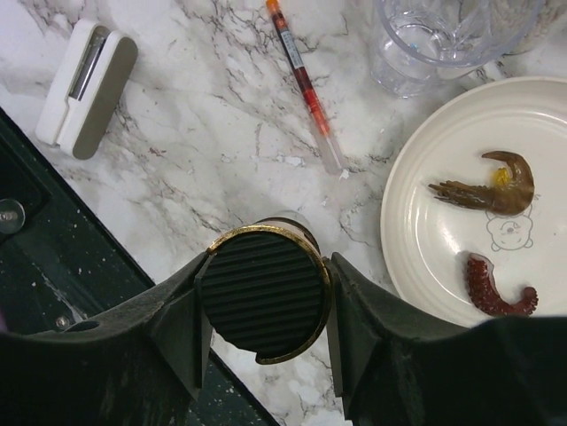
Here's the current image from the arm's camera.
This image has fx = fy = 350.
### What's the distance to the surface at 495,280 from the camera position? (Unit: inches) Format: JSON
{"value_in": 10.2}

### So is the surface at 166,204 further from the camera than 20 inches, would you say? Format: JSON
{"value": false}

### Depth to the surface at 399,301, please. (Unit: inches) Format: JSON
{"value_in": 3.6}

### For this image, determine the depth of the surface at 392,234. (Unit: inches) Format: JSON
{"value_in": 10.2}

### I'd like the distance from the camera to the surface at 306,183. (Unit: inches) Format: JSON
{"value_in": 10.8}

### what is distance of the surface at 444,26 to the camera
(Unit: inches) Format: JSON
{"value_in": 10.2}

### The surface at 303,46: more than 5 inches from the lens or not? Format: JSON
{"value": true}

